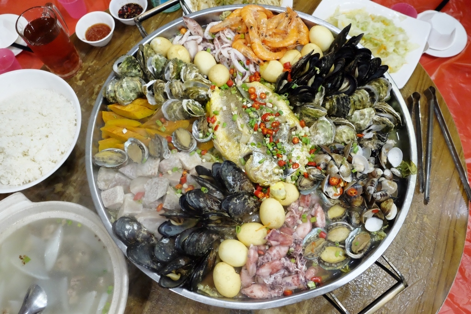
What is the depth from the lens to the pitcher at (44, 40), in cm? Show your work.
Opposite edges: (26, 10), (78, 71)
Real size across the line of sight ≈ 17.2 cm
Apparent size = √((78 - 26)² + (71 - 10)²) = 80 px
Focal length ≈ 350 px
Distance from the camera = focal length × real size / apparent size = 350 × 17.2 / 80 = 75.2 cm
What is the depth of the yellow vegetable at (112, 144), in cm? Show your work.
Opposite edges: (98, 145), (123, 143)
Real size across the line of sight ≈ 4.6 cm
Apparent size = √((123 - 98)² + (145 - 143)²) = 25 px
Distance from the camera = focal length × real size / apparent size = 350 × 4.6 / 25 = 64.4 cm
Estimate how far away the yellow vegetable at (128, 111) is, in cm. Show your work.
Opposite edges: (107, 105), (151, 114)
Real size across the line of sight ≈ 8.6 cm
Apparent size = √((151 - 107)² + (114 - 105)²) = 45 px
Distance from the camera = focal length × real size / apparent size = 350 × 8.6 / 45 = 66.9 cm
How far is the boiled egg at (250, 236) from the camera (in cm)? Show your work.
Opposite edges: (236, 234), (266, 234)
Real size across the line of sight ≈ 5.2 cm
Apparent size = 266 - 236 = 30 px
Distance from the camera = focal length × real size / apparent size = 350 × 5.2 / 30 = 60.7 cm
